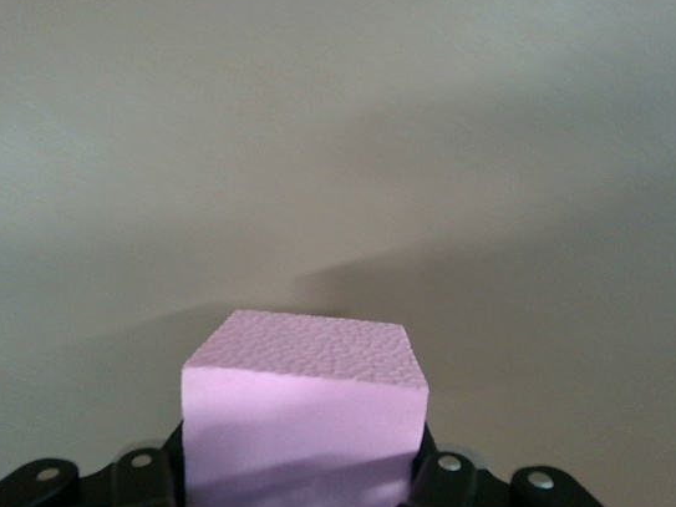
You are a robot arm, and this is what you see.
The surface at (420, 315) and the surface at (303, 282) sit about 6 centimetres from each other.
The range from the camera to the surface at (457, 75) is 20 centimetres.
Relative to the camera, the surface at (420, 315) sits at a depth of 22 centimetres.
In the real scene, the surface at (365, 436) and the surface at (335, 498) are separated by 2 centimetres, point to point.
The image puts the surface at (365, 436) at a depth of 11 centimetres.
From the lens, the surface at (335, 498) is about 12 centimetres away.
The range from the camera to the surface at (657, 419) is 25 centimetres.
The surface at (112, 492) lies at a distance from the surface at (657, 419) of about 26 centimetres.
